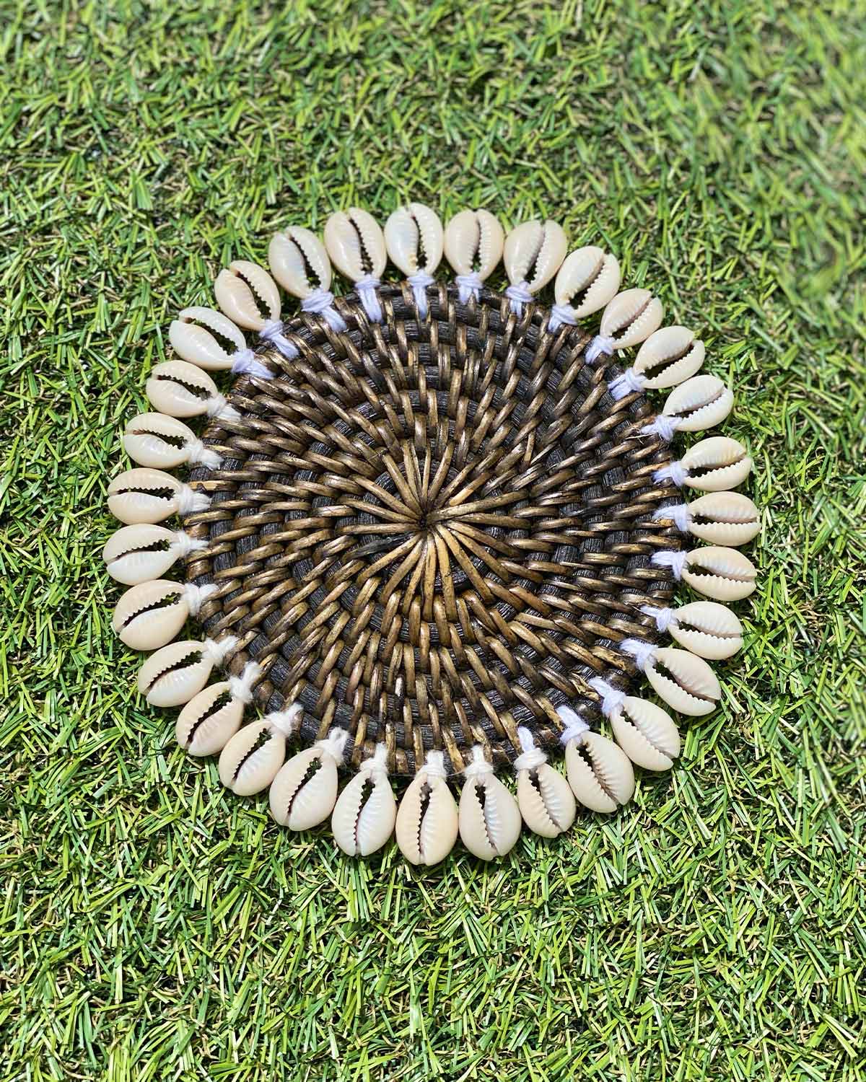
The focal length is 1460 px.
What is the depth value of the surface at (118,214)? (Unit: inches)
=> 14.2 inches
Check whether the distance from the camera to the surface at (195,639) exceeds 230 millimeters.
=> yes
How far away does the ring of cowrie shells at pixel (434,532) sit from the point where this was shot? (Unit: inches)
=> 12.7 inches
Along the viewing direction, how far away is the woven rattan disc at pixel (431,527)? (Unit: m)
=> 0.324 meters
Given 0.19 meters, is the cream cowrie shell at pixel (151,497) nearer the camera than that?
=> no
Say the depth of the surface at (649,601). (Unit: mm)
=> 328 millimeters
